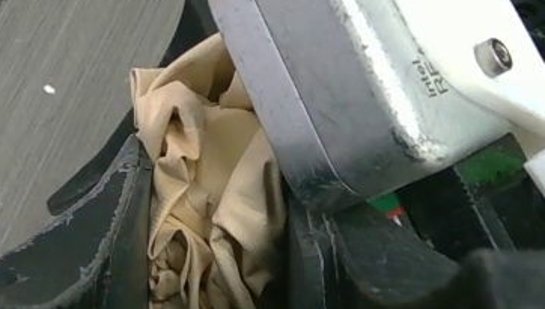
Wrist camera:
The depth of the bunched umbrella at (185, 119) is 12 cm.
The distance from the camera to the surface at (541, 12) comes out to 16 cm.
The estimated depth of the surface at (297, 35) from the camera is 9 cm.
